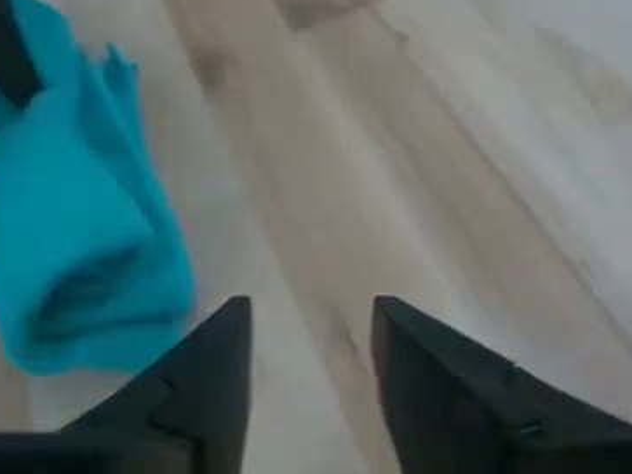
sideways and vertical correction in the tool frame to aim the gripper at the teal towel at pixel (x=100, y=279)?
The sideways and vertical offset from the gripper's axis to the teal towel at pixel (x=100, y=279) is 2.3 inches left and 0.8 inches down.
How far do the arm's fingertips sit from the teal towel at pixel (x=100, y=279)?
From the fingertips, the distance to the teal towel at pixel (x=100, y=279) comes to 3.3 inches.
